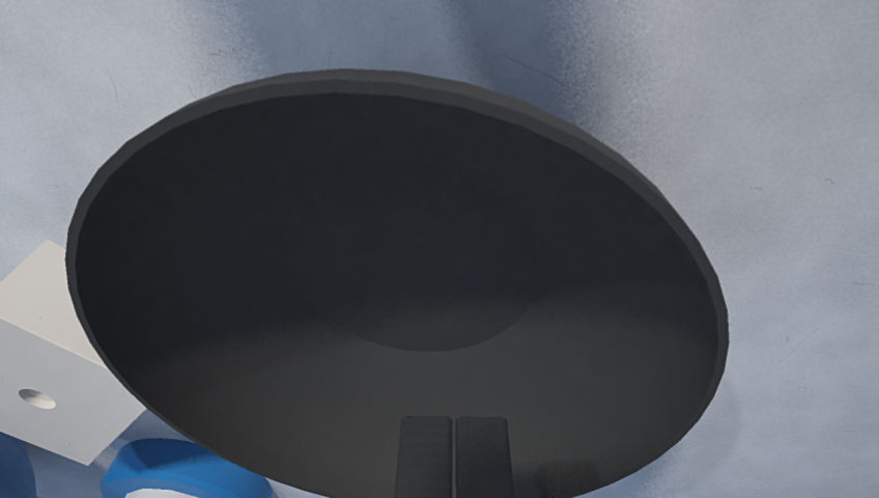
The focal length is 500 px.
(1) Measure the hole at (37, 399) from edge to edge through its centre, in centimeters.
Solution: 1.3
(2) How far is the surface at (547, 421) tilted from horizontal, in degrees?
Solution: 49
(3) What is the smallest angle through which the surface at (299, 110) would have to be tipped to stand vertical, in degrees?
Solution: 45
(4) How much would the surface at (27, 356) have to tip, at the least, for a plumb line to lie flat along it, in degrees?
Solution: 90
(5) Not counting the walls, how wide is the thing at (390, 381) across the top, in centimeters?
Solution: 15.4
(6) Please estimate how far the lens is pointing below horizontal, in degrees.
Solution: 49
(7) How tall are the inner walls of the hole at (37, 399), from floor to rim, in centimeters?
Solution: 0.3
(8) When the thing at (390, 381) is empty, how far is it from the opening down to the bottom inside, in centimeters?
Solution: 4.1
